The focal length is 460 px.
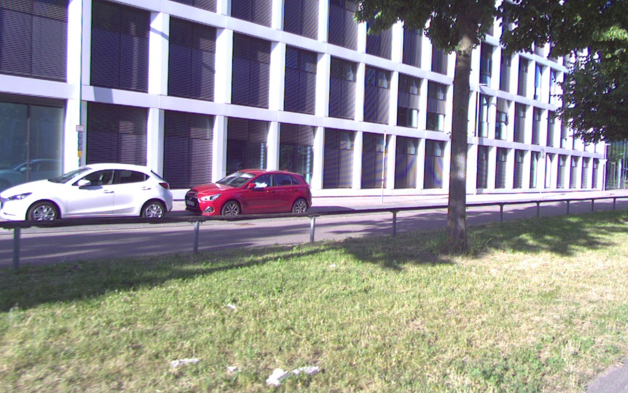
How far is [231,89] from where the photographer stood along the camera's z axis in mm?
19113

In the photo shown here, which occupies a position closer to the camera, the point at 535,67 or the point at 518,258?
the point at 518,258

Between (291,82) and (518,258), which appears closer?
(518,258)

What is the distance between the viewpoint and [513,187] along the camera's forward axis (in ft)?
113

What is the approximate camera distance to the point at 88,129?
1571 cm

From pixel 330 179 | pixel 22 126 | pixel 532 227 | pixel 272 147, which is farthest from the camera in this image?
pixel 330 179

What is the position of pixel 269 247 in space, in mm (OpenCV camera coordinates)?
(-880, 953, 9106)

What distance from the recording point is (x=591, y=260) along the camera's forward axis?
26.1ft

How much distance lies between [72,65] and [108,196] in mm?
6096

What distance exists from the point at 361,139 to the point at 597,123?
36.7ft

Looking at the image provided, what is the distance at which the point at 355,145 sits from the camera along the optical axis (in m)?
23.9

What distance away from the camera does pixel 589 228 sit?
12165mm

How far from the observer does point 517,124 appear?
34961 mm

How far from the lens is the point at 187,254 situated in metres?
7.72

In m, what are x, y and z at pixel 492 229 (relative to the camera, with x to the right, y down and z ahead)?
(4.50, 0.80, 11.73)

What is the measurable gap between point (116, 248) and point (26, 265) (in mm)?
2190

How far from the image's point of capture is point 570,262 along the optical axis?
7.83 m

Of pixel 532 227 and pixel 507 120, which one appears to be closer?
pixel 532 227

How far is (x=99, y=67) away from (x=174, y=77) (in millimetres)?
2697

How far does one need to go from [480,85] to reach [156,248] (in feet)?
89.0

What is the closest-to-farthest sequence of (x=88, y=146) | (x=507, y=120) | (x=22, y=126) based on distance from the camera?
(x=22, y=126) → (x=88, y=146) → (x=507, y=120)

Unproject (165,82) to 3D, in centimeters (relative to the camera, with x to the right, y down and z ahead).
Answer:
(-548, -405, 1700)

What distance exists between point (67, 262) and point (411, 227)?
29.4ft
